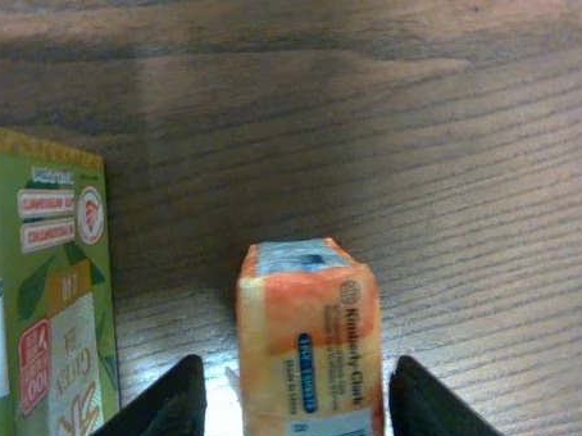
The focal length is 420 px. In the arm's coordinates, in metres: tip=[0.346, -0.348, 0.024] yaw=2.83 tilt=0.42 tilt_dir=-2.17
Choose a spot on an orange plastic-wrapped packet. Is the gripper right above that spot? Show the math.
Orange plastic-wrapped packet: pixel (309, 319)
Where the gripper would land: (289, 378)
Offset right in the picture: about 0.000 m
Offset up in the picture: about 0.020 m
Picture right, in the arm's axes = (cos(yaw), sin(yaw)) = (cos(2.83), sin(2.83)) = (-0.952, 0.307)
Picture up, in the arm's axes = (-sin(yaw), cos(yaw)) = (-0.307, -0.952)
Move = offset right * picture right + offset up * picture up = 0.000 * (-0.952, 0.307) + 0.020 * (-0.307, -0.952) = (-0.006, -0.019) m
Target = tip + move = (0.346, -0.348) + (-0.006, -0.019) = (0.340, -0.367) m
Length of the move = sqrt((-0.006)^2 + (-0.019)^2) = 0.01992 m
Lined up (within 0.02 m)? 0.01992 < 0.02, so yes
